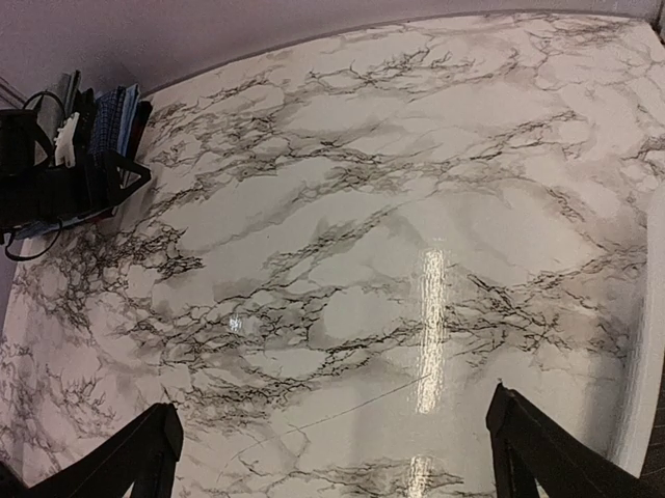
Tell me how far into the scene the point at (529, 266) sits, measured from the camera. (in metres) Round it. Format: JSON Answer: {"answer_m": 0.25}
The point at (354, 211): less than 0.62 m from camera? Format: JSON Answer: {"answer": true}
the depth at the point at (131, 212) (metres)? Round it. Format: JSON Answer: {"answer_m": 0.44}
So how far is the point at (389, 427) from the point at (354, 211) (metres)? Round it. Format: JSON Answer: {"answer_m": 0.18}
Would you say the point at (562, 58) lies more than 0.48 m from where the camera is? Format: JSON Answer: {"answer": false}
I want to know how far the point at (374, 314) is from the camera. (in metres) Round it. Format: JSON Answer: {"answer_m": 0.28}
